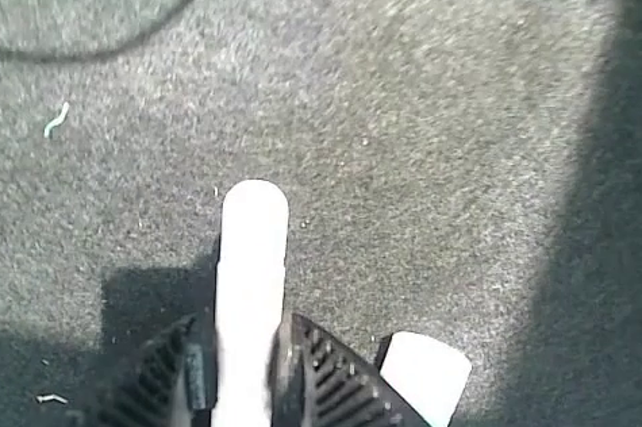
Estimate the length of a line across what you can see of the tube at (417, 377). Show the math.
Real span ~ 2.4 cm
Endpoints: (383, 362), (462, 398)
Span in the image = sqrt((462 - 383)**2 + (398 - 362)**2) = 87 px
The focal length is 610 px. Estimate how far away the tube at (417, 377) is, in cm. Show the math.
Depth = focal length * real span / span in the image = 610 * 2.4 / 87 = 16.8 cm
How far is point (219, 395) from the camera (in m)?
0.134
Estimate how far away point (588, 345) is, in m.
0.168
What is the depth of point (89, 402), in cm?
10.2
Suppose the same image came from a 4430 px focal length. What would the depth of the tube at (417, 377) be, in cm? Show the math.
Depth = focal length * real span / span in the image = 4430 * 2.4 / 87 = 122.2 cm
